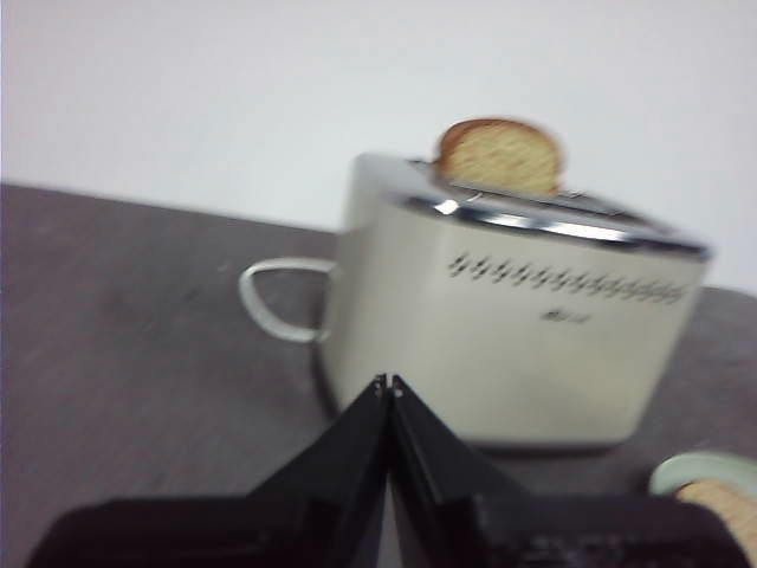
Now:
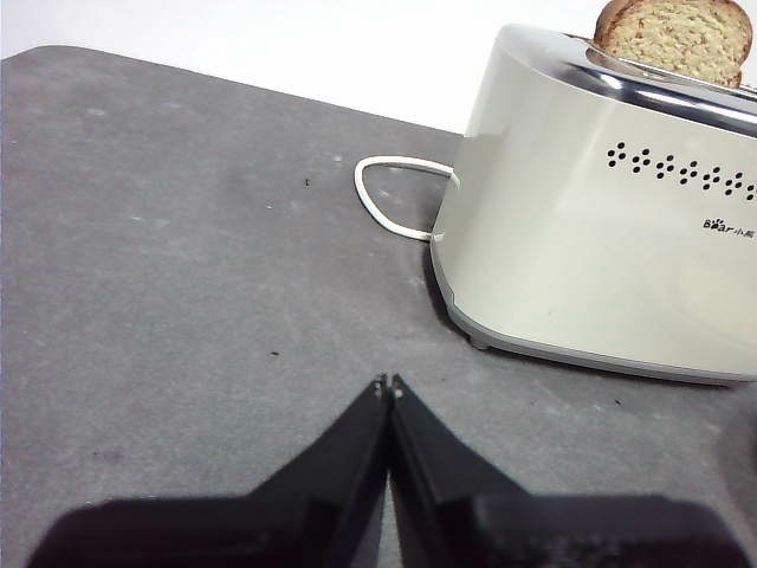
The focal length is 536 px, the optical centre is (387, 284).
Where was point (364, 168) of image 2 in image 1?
[251, 276]
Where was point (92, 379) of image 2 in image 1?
out of view
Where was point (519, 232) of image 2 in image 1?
[389, 337]
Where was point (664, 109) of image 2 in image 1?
[489, 228]
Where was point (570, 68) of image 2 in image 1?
[410, 199]
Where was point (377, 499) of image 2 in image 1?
on the gripper
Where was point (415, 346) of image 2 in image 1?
hidden
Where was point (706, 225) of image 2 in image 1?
[542, 316]
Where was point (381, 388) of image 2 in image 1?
on the gripper
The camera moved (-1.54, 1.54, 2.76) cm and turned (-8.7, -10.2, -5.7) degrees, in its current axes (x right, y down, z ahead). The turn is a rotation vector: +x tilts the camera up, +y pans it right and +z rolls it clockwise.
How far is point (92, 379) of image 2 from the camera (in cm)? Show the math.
Match in image 1: out of view, so can't triangulate
Estimated depth ~ 26.9 cm
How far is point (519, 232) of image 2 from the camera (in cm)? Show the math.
Match in image 1: (389, 337)
Lens distortion: small
Corrected for the turn = (389, 337) rotated by (8.7, 10.2, 5.7) degrees = (484, 260)
Shift in x = 484 - 519 = -35 px
Pixels from centre = 484 - 387 = 97 px
Depth = (focal length * move right - pixels from centre * move ahead) / shift = (536 * (-1.54) - 97 * 2.76) / (-35) = (-825.44 - 267.72) / (-35) = -1093.16 / (-35) = 31.2 cm
